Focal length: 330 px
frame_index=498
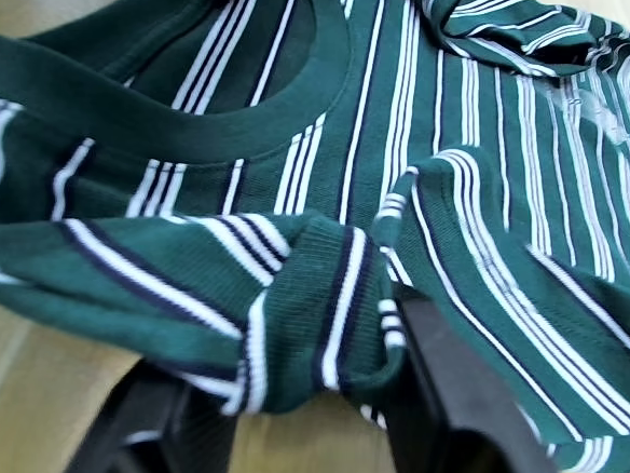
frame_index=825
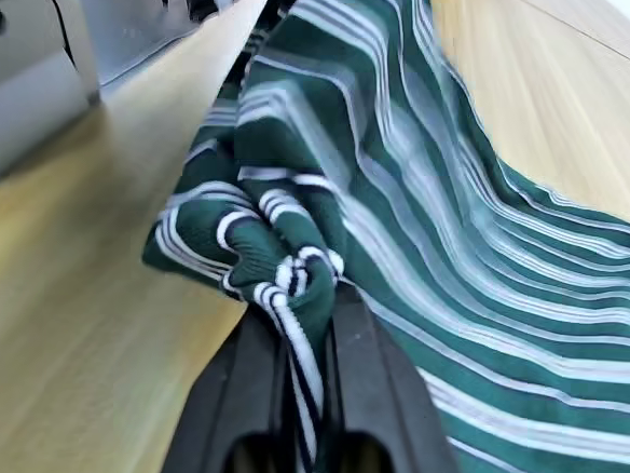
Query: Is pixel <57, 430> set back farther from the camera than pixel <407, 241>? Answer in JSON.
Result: {"value": false}
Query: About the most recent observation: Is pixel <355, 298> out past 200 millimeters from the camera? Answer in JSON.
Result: {"value": false}
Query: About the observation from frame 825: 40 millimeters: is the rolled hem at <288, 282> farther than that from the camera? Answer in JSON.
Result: {"value": true}
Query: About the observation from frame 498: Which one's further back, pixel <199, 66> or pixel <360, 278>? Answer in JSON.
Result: {"value": "pixel <199, 66>"}
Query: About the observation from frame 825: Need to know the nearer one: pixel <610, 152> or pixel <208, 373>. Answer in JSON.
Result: {"value": "pixel <208, 373>"}
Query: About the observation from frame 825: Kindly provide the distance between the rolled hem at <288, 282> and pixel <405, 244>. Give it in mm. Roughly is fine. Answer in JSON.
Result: {"value_mm": 91}
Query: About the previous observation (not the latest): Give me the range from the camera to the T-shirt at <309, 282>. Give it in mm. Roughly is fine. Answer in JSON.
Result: {"value_mm": 67}
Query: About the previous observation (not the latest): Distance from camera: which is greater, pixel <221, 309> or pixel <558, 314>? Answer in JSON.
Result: {"value": "pixel <558, 314>"}
